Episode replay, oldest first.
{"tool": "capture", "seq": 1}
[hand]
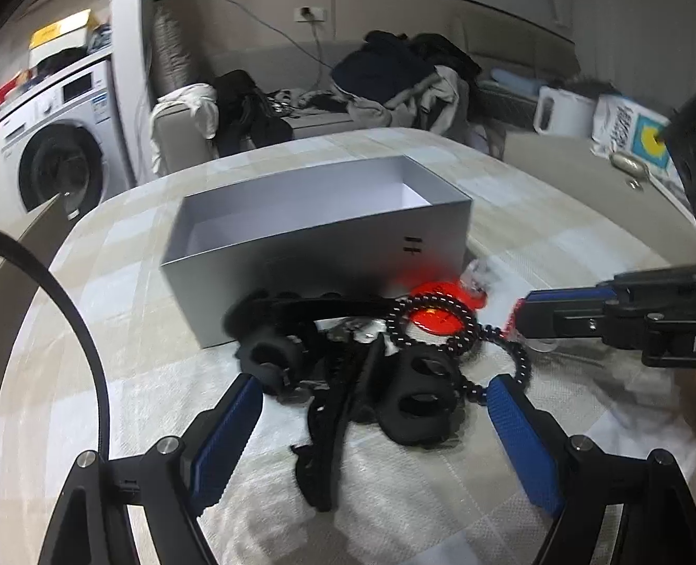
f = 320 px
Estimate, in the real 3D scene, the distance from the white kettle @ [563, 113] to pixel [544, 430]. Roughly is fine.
It's about 1002 millimetres.
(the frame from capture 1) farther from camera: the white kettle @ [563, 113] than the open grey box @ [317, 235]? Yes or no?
yes
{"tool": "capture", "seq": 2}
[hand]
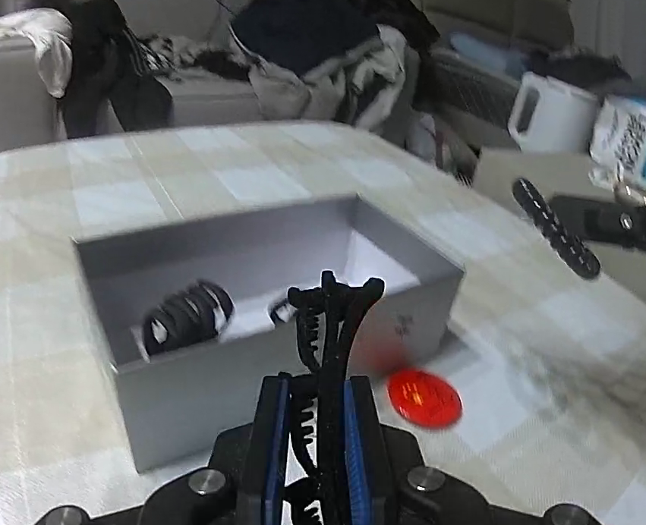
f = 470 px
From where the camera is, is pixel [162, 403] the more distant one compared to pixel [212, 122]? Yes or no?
no
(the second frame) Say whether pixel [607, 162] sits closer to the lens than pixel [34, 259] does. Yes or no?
no
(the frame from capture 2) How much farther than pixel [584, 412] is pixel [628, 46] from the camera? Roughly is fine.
That's about 2373 millimetres.
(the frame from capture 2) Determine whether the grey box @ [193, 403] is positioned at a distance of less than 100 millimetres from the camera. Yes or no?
no
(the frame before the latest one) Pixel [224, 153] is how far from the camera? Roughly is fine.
Around 987 millimetres.
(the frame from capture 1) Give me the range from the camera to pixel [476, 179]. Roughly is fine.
About 374 millimetres.
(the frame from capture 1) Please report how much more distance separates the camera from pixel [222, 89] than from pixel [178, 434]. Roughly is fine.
It's 935 millimetres deeper.
